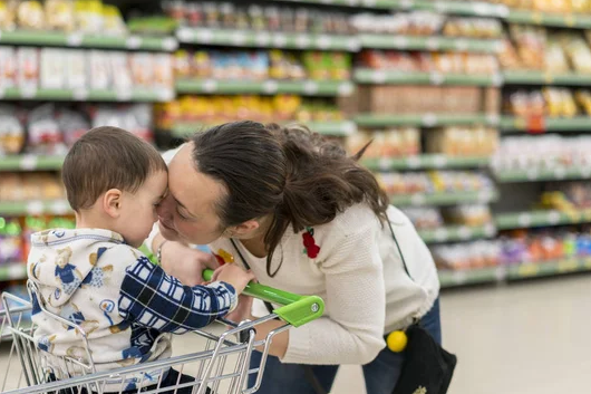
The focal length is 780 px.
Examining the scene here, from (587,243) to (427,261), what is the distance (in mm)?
4639

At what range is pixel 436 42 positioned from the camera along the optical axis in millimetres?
5423

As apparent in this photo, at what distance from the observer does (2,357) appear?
12.9 feet

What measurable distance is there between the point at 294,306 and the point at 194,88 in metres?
3.27

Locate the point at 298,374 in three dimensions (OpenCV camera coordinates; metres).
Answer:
(0.01, 0.46, 2.05)

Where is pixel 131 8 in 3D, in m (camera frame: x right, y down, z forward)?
(-1.01, -1.16, 4.80)

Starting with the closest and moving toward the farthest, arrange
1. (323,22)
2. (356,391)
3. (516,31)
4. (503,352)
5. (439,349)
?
(439,349) < (356,391) < (503,352) < (323,22) < (516,31)

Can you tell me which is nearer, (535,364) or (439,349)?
(439,349)

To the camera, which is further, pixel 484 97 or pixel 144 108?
pixel 484 97

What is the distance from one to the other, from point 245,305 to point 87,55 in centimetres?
285

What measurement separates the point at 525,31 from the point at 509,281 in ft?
6.29

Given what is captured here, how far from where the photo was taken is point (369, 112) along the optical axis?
17.4ft

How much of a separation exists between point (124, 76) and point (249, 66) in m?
0.82

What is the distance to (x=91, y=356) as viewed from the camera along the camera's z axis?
4.45 ft

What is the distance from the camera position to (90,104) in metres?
4.46

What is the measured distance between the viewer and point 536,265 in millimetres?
5958

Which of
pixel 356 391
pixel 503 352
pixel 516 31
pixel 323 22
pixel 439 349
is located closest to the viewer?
pixel 439 349

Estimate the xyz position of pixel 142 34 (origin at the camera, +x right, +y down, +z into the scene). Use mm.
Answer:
(-854, -907, 4354)

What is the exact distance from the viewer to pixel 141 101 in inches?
176

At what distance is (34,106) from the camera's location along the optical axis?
448 centimetres

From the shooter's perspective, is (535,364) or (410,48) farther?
(410,48)

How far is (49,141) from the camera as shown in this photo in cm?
410

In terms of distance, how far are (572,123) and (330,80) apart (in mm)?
2274
